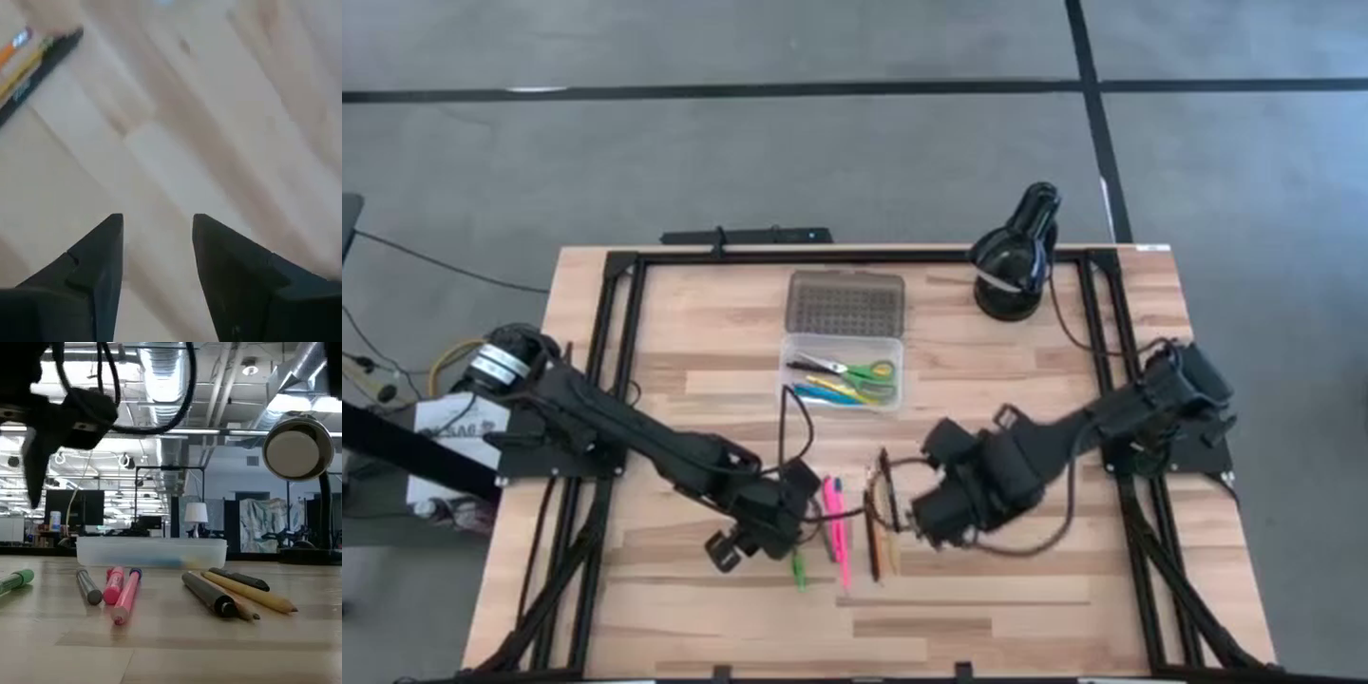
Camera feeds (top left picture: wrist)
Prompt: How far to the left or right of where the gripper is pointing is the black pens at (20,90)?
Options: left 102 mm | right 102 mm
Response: left 102 mm

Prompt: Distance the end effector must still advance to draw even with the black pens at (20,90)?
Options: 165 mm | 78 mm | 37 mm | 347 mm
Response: 165 mm

